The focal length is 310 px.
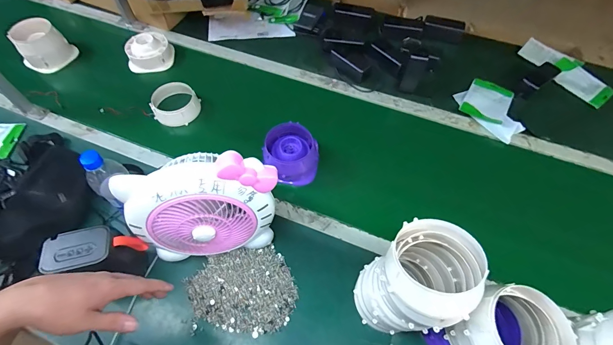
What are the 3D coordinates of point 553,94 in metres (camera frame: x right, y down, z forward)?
(0.743, -0.235, 0.943)

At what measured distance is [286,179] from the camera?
751 mm

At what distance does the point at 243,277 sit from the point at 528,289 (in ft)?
1.574

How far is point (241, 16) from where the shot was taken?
99.4 cm

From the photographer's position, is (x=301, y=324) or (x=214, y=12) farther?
(x=214, y=12)

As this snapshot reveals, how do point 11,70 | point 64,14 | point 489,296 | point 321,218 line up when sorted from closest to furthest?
point 489,296, point 321,218, point 64,14, point 11,70

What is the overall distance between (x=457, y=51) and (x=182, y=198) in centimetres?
93.5

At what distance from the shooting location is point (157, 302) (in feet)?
1.965

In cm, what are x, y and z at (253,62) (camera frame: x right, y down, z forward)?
(-16.7, -34.5, 95.4)

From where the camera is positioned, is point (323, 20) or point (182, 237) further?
point (323, 20)

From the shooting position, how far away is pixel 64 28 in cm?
112.4

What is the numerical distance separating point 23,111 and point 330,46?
0.877m

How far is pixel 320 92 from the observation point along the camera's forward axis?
921mm

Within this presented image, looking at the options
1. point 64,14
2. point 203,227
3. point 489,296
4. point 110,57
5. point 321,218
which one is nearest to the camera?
point 489,296

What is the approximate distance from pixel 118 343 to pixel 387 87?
2.925ft

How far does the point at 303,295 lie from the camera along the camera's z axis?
0.640 m

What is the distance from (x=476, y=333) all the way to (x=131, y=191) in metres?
0.549

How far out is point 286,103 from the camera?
0.928 metres

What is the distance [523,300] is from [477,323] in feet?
0.281

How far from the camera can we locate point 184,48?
0.993 m

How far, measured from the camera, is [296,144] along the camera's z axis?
0.753 m

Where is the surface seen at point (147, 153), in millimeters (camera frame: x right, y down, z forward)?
(-412, -49, 779)
